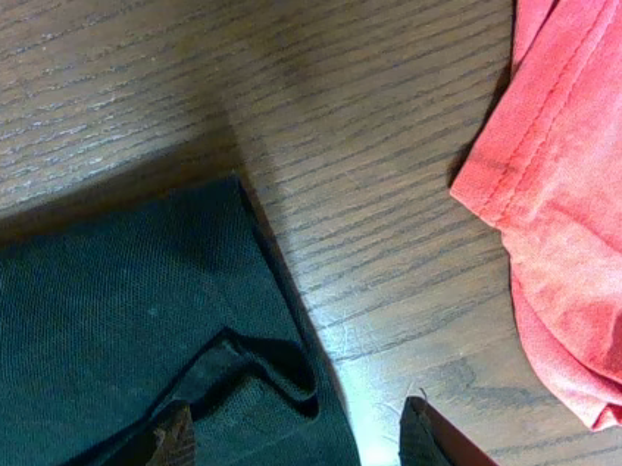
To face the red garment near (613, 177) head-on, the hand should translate 108 millimeters right and 31 millimeters up.
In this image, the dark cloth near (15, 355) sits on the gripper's left.
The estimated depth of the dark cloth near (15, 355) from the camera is 157 millimeters.
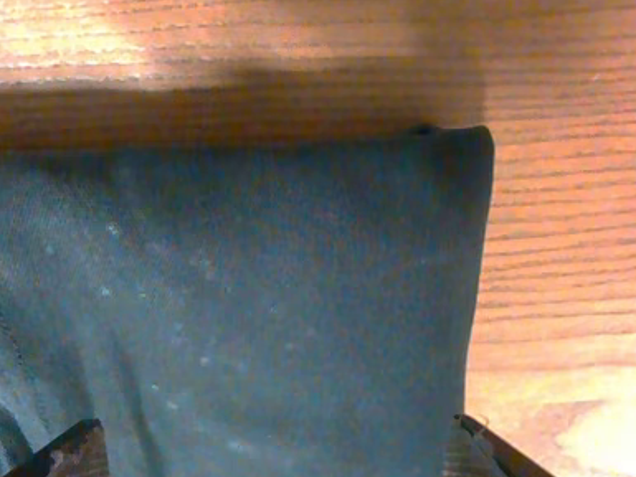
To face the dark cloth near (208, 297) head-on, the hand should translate 18 millimeters left and 2 millimeters up.
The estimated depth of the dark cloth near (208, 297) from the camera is 148 millimeters.
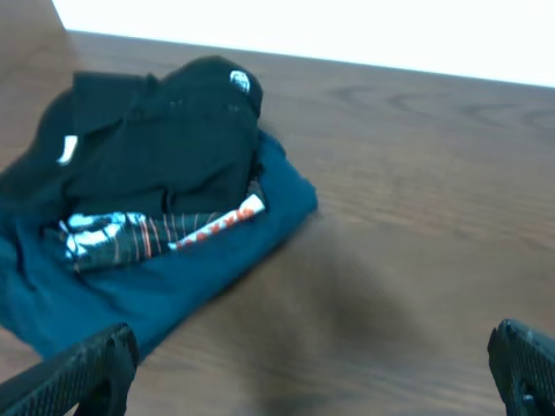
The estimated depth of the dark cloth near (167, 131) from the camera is 310 millimeters.
